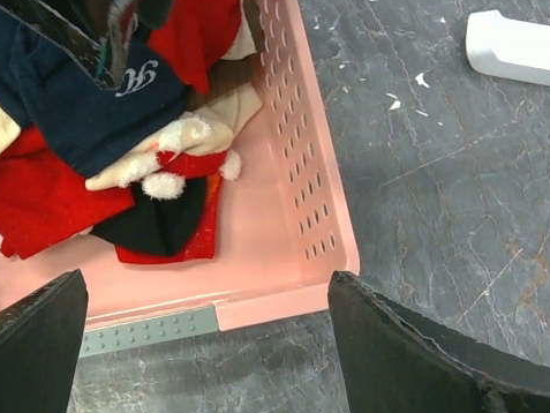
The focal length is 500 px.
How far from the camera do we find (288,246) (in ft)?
0.978

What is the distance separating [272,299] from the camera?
0.693ft

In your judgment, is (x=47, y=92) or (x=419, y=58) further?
(x=419, y=58)

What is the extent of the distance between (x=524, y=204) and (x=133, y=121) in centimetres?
24.2

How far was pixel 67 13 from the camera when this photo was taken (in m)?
0.187

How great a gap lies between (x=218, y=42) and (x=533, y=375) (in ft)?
0.814

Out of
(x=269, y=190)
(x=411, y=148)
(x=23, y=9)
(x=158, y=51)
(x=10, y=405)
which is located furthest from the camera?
(x=411, y=148)

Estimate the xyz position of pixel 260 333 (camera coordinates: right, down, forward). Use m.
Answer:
(-0.010, 0.074, 0.289)

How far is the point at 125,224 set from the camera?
271 mm

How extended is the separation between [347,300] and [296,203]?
15.7 cm

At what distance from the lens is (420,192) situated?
1.054 ft

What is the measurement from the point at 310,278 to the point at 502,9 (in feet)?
0.755

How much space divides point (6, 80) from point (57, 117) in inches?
1.41

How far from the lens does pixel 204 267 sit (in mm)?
288

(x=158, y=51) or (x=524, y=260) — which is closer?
(x=158, y=51)

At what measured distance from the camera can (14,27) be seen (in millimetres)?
256

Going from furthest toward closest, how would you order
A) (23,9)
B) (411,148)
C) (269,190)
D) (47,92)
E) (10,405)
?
(411,148), (269,190), (47,92), (23,9), (10,405)

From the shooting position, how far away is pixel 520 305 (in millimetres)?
314

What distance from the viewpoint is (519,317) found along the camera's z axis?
1.026 ft

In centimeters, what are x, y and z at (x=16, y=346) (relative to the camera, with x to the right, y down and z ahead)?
(-5.0, 2.7, 9.0)

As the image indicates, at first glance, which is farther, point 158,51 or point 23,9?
point 158,51

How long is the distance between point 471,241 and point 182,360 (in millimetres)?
188

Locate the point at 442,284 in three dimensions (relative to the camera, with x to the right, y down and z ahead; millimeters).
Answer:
(98, 47, 311)
